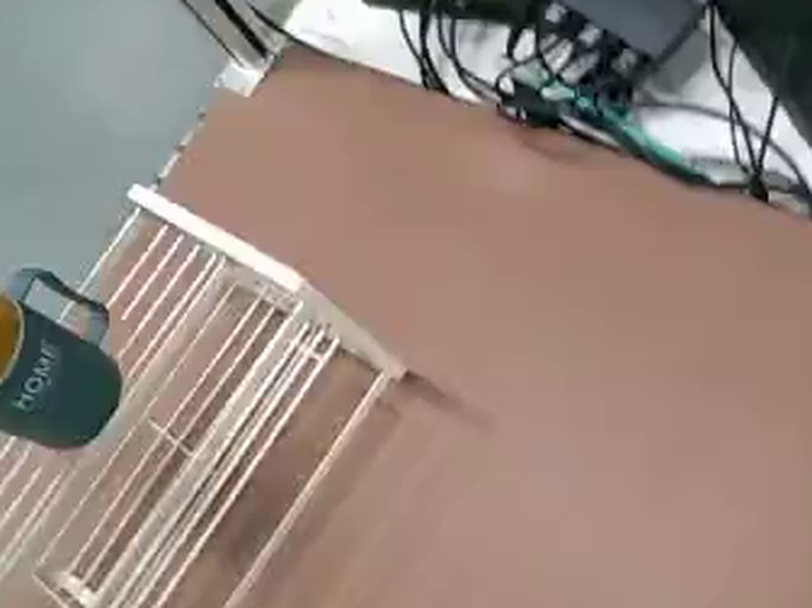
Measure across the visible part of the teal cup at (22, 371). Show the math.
True size: about 10.8 cm
Edge pixels: (0, 432), (57, 278)
Apparent size = sqrt((57 - 0)^2 + (432 - 278)^2) = 164 px
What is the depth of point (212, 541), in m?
0.77
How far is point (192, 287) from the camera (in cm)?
83.9
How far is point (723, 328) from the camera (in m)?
0.70
